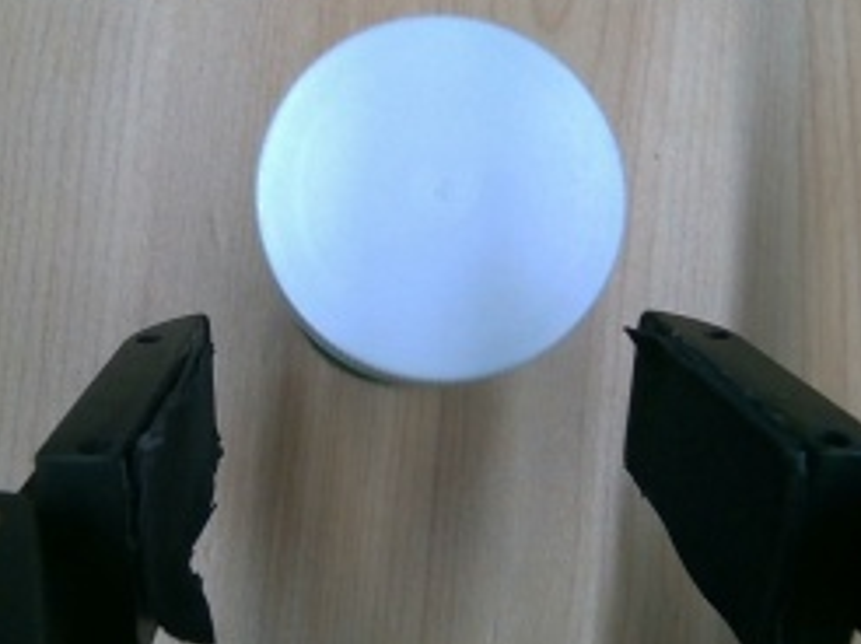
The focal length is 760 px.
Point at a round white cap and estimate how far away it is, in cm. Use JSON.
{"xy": [439, 169], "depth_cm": 8.0}
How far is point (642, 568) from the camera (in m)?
0.13
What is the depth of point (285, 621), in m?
0.13
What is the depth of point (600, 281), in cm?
8.0
